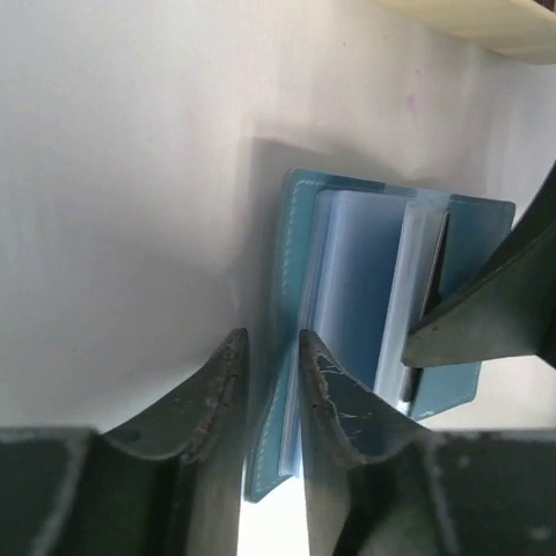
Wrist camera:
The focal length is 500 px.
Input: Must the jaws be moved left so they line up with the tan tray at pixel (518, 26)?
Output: nope
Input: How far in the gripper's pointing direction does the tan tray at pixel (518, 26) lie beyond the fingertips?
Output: The tan tray at pixel (518, 26): 10.6 cm.
